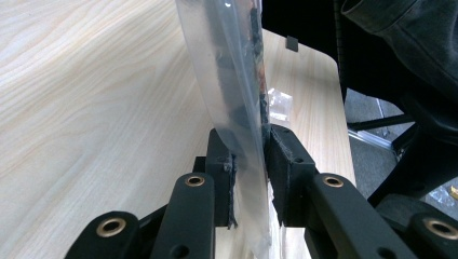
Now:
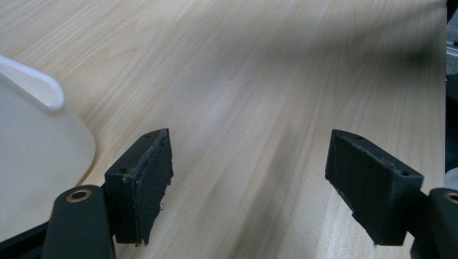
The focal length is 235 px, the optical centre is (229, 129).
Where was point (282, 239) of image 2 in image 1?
out of view
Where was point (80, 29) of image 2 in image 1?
out of view
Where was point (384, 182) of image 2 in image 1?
on the gripper
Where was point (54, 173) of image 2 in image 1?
out of view
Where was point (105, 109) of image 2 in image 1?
out of view
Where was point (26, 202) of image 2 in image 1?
out of view
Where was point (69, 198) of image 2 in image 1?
on the gripper
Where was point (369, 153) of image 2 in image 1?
on the gripper
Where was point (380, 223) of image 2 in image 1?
on the gripper
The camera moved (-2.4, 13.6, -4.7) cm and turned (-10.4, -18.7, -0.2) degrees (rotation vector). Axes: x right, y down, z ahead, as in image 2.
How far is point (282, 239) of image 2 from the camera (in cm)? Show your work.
Match in image 1: out of view, so can't triangulate
Depth ≈ 12.8 cm
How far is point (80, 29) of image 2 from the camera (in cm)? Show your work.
Match in image 1: out of view, so can't triangulate
Depth ≈ 20.8 cm
